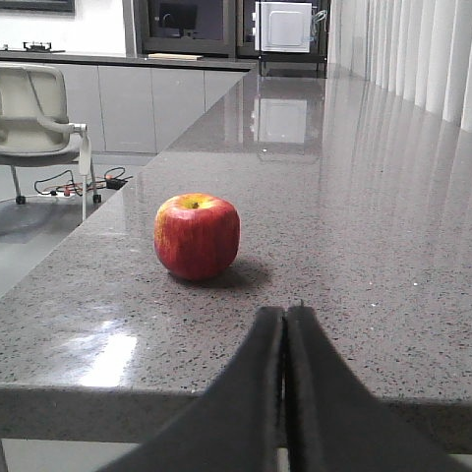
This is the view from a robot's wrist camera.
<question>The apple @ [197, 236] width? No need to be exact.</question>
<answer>69 mm.</answer>
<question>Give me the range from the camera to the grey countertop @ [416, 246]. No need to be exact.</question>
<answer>499 mm.</answer>
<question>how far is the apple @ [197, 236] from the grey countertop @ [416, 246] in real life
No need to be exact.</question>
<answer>234 mm.</answer>
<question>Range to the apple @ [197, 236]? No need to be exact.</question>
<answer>385 mm.</answer>
